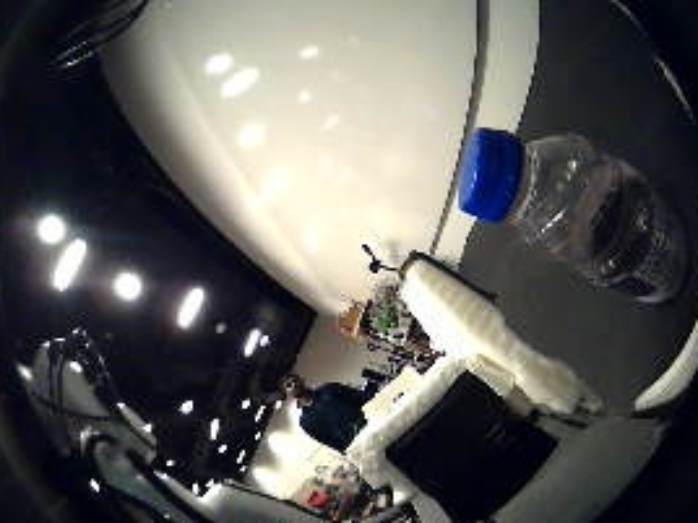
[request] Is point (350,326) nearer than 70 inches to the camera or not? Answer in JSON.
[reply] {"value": false}
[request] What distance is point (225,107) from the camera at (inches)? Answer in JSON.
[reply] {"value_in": 29.2}
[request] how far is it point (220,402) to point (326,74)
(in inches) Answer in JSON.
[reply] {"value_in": 220.8}
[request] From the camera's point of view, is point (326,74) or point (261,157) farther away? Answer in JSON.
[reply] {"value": "point (261,157)"}
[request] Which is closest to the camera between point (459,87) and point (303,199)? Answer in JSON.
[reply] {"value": "point (459,87)"}
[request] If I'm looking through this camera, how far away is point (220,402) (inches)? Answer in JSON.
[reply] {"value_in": 137.1}
